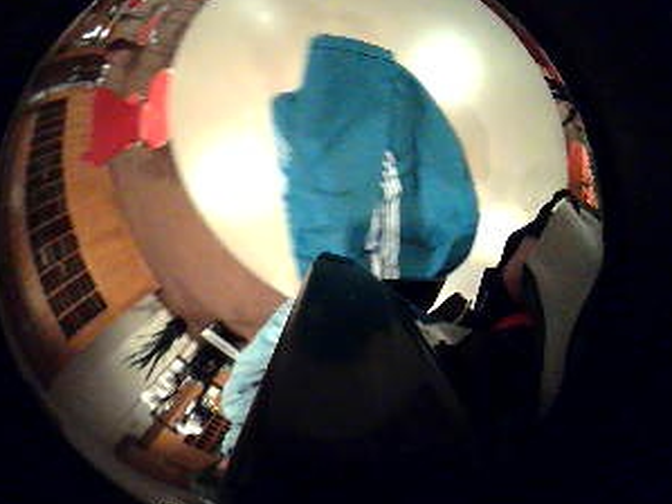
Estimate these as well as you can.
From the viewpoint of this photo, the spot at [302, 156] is seven inches away.
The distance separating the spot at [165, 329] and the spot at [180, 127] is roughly one hundred twenty-two inches.
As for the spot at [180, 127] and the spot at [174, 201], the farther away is the spot at [174, 201].
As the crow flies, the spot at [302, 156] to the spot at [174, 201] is sixty-one inches.
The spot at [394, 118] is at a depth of six inches.
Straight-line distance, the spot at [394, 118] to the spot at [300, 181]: five inches.
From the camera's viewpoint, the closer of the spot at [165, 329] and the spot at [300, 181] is the spot at [300, 181].
